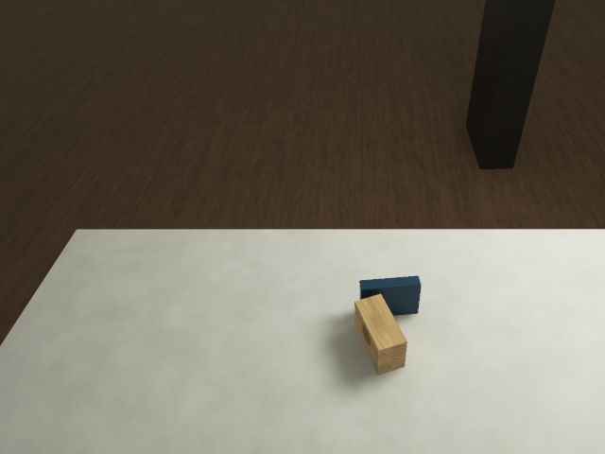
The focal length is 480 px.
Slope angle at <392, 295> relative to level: 90 degrees
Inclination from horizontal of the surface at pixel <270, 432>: 0 degrees
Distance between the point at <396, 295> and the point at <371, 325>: 7 cm
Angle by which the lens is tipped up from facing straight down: 48 degrees
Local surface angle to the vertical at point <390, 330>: 90 degrees
